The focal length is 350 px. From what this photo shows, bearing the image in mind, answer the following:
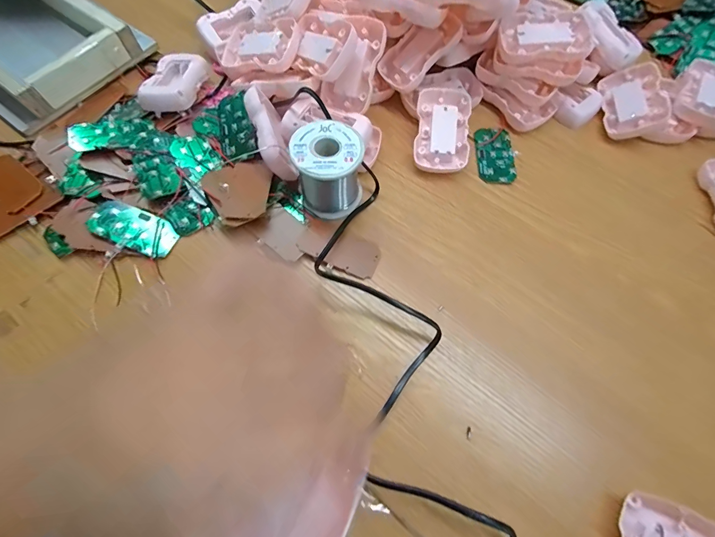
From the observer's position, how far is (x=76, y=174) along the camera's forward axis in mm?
338

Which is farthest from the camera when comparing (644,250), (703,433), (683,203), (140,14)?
(140,14)

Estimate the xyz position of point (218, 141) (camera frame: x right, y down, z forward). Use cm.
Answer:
(-14.1, -12.8, 35.7)

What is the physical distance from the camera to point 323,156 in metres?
0.294

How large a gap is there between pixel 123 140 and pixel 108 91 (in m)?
0.122

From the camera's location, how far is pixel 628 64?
39.7cm

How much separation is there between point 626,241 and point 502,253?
113mm

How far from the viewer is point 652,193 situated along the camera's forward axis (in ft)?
1.185

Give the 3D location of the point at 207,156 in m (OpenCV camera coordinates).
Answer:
(-0.149, -0.111, 0.351)

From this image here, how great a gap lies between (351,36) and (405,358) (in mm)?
293

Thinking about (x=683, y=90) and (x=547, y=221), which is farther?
(x=683, y=90)

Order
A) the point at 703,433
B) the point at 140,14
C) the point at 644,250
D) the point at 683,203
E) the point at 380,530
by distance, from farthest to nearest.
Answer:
the point at 140,14 > the point at 683,203 > the point at 644,250 > the point at 703,433 > the point at 380,530

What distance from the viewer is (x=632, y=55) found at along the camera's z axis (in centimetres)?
39.4

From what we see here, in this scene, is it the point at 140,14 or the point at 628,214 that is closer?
the point at 628,214

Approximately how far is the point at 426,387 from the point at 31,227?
38.0cm

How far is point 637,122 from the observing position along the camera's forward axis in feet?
1.215

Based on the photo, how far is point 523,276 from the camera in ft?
1.058

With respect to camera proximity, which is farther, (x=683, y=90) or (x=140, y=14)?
(x=140, y=14)

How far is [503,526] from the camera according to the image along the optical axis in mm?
221

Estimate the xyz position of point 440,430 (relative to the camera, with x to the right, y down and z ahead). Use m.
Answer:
(0.062, 0.121, 0.265)

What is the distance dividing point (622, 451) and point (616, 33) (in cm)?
42.9

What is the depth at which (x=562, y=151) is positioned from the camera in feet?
1.259

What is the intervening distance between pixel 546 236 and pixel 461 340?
136 millimetres
